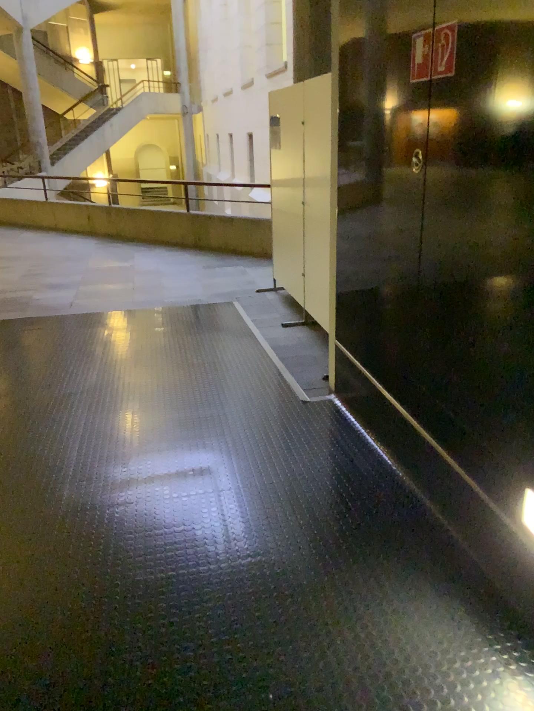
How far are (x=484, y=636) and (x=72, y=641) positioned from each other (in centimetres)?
114

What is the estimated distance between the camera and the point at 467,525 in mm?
1913

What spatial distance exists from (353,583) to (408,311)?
3.29ft

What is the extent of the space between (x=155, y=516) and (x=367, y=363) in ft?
3.96

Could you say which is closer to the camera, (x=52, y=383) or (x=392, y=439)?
(x=392, y=439)

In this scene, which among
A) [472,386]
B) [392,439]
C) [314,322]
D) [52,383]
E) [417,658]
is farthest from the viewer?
[314,322]

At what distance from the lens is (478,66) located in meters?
1.62

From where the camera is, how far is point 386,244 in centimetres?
232

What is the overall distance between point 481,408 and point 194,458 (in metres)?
1.34

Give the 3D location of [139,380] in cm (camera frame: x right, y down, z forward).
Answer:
(-78, 20, 364)

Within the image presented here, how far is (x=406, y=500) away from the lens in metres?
2.25

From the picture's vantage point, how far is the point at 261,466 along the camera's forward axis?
2.57 m

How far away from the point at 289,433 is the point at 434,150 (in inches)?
59.4

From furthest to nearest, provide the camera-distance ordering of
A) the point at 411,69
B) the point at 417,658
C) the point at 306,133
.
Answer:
1. the point at 306,133
2. the point at 411,69
3. the point at 417,658

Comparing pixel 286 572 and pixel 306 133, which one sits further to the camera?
pixel 306 133

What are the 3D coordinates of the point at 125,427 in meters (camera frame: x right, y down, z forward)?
(-0.72, 0.41, 3.01)

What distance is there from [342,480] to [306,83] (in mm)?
3069

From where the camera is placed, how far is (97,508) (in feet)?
7.57

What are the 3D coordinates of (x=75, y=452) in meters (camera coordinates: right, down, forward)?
(-0.90, 0.49, 2.77)

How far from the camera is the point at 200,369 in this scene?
12.6ft

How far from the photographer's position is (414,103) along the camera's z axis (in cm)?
200

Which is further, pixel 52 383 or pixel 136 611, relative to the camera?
pixel 52 383

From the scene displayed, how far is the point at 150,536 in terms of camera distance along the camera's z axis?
6.93 ft
